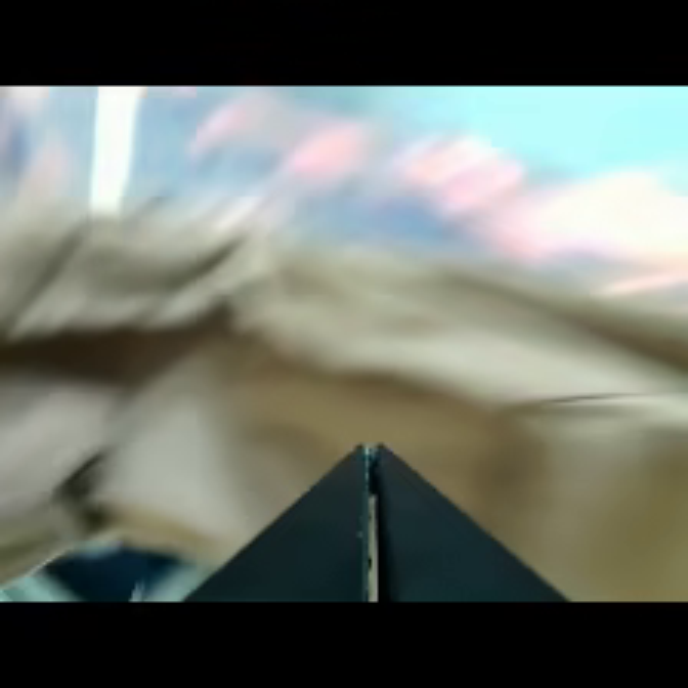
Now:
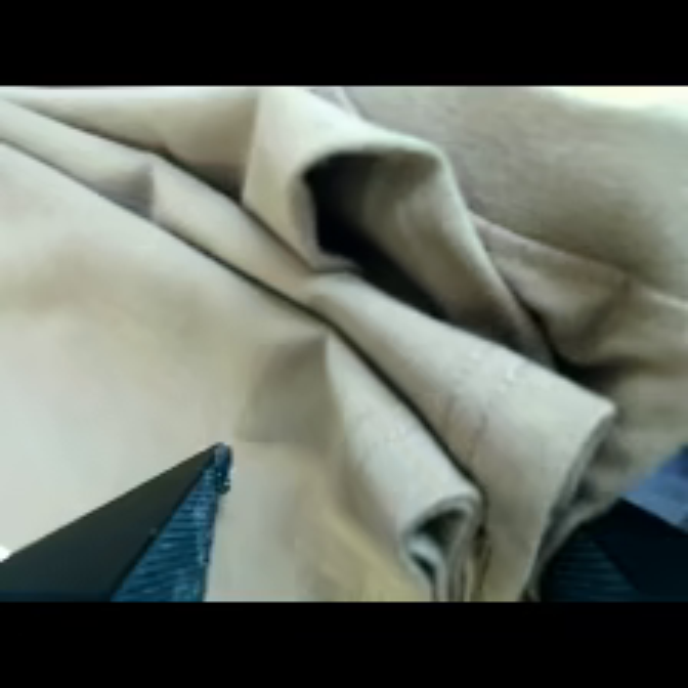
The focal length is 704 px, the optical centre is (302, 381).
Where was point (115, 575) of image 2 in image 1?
on the gripper
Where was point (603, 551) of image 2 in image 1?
on the gripper
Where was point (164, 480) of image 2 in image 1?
on the gripper
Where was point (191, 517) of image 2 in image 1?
on the gripper
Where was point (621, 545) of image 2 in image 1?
on the gripper
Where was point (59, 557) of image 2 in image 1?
on the gripper
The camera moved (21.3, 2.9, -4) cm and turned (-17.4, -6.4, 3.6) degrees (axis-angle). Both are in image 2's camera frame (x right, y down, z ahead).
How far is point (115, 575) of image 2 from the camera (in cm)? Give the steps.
In image 1: it moves with the camera, so can't triangulate
Depth ≈ 10.7 cm
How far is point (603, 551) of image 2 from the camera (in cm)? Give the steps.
In image 1: it moves with the camera, so can't triangulate
Depth ≈ 11.8 cm
